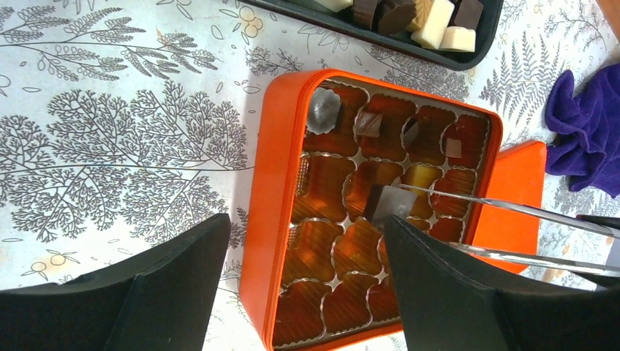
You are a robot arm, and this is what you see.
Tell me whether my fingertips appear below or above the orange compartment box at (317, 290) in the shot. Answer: In the shot, the fingertips are above the orange compartment box at (317, 290).
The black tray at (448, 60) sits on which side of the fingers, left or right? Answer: The side of the gripper that the black tray at (448, 60) is on is the right.
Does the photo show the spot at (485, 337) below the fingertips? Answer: Yes.
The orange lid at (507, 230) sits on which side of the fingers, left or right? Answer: The side of the gripper that the orange lid at (507, 230) is on is the right.
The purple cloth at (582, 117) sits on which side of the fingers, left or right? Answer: The side of the gripper that the purple cloth at (582, 117) is on is the right.
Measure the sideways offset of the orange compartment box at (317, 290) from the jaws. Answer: The lateral move that lines the hand up with the orange compartment box at (317, 290) is 0.007 m right.
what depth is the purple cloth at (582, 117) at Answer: By my estimate, the purple cloth at (582, 117) is 0.375 m from the camera.
